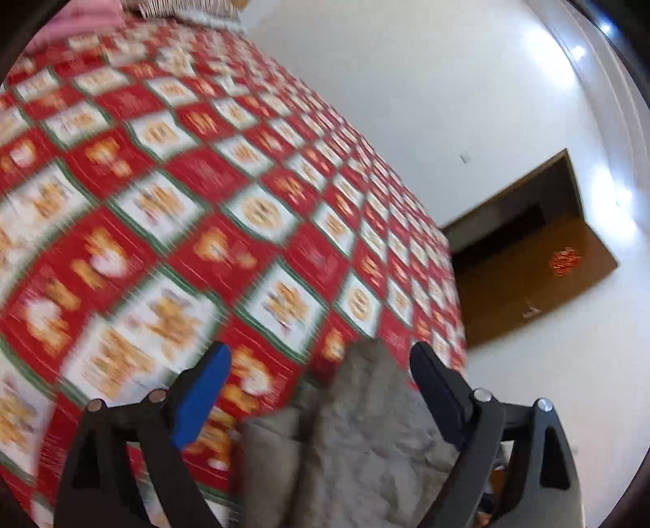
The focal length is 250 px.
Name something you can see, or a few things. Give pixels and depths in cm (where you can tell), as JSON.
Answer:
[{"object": "open brown door", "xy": [540, 268]}, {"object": "jacket", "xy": [362, 414]}, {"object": "quilt", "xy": [183, 203], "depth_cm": 24.5}]

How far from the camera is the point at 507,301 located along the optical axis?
2049 mm

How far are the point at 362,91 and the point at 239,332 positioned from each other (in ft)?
7.283

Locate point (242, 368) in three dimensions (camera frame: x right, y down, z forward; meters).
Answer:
(-0.070, 0.083, 0.212)

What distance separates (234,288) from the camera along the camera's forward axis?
247mm

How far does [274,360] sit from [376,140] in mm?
2208

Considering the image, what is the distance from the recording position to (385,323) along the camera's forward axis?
1.375 feet

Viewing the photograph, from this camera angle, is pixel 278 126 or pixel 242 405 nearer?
pixel 242 405

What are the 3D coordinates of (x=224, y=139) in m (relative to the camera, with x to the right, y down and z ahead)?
(-0.155, -0.230, 0.347)

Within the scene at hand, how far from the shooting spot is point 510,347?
1819 mm

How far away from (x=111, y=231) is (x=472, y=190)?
2.580m

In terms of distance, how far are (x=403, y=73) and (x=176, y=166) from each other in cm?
215.8

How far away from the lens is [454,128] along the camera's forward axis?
1649 millimetres

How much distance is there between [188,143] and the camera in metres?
0.288

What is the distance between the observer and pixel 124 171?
0.200 metres

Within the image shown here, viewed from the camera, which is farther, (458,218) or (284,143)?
(458,218)

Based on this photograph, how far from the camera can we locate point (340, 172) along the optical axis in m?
0.614
